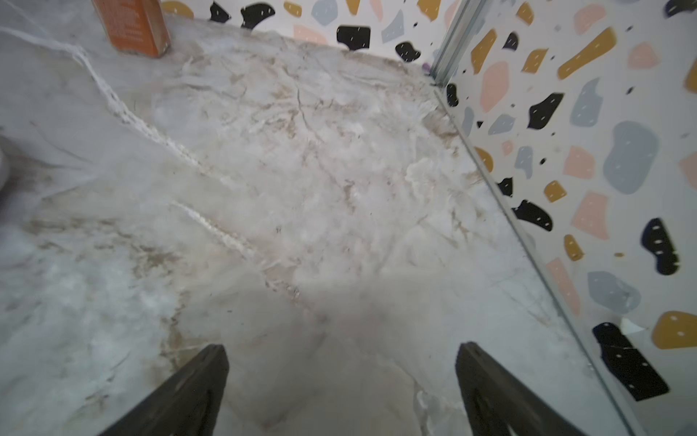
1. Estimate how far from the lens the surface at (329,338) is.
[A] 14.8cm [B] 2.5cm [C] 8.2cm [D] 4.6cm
A
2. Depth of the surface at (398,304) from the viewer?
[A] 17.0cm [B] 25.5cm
A
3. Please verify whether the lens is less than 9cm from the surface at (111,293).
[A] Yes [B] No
B
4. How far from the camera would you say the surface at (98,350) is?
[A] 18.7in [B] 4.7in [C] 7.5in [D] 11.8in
B
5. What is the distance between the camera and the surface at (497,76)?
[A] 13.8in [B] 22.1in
A
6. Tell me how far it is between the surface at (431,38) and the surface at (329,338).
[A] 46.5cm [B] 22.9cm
A
